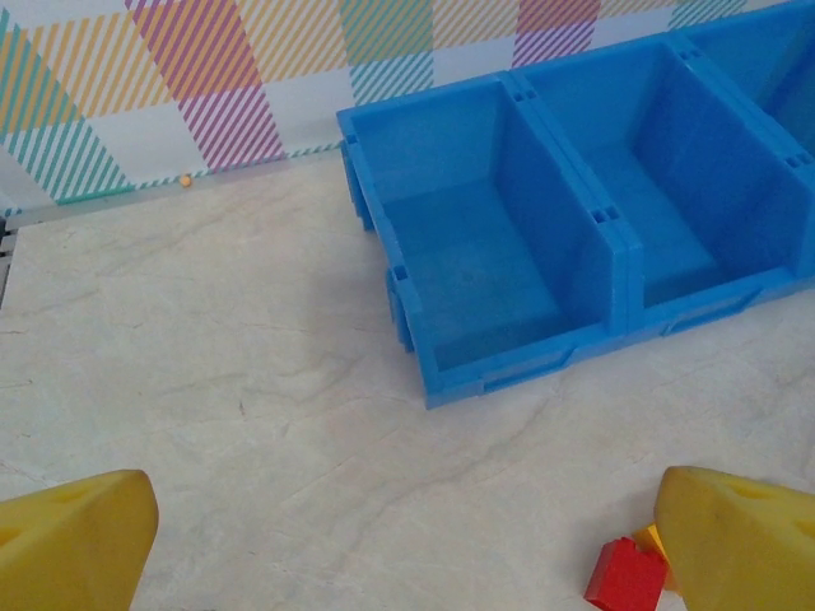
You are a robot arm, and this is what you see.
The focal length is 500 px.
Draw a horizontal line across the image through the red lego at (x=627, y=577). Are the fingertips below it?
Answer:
No.
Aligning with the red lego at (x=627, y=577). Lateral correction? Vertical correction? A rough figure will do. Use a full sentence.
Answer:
You point straight at the red lego at (x=627, y=577) after moving 14 centimetres right and 21 centimetres down.
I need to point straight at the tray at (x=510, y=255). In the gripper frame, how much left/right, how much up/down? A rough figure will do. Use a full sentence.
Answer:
To line the gripper up with the tray at (x=510, y=255) in its own frame, it should move 10 centimetres right and 9 centimetres down.
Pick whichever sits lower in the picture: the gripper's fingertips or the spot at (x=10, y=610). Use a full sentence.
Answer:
In the picture, the spot at (x=10, y=610) appears lower than the gripper's fingertips.
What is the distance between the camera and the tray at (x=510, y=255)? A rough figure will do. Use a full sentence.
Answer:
The tray at (x=510, y=255) sits 46 centimetres from the camera.
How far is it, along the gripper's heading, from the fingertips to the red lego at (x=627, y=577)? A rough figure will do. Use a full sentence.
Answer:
Counting only the direction the gripper points, the red lego at (x=627, y=577) is ahead of the jaw tips by 13 centimetres.
